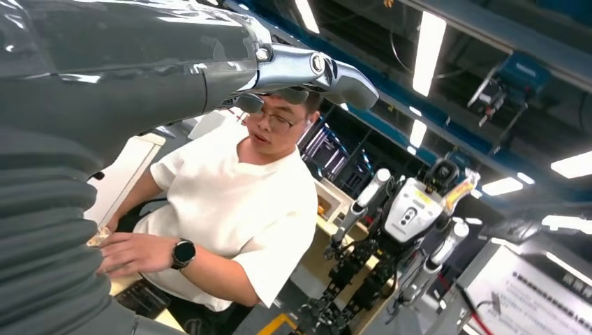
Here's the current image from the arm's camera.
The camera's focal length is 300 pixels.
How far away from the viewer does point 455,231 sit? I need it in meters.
Approximately 1.809 m.
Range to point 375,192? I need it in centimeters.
I'd estimate 201.5 cm.
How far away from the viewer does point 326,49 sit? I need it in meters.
Depth: 4.482 m.
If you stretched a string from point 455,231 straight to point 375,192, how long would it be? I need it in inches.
Estimated: 20.7 in.
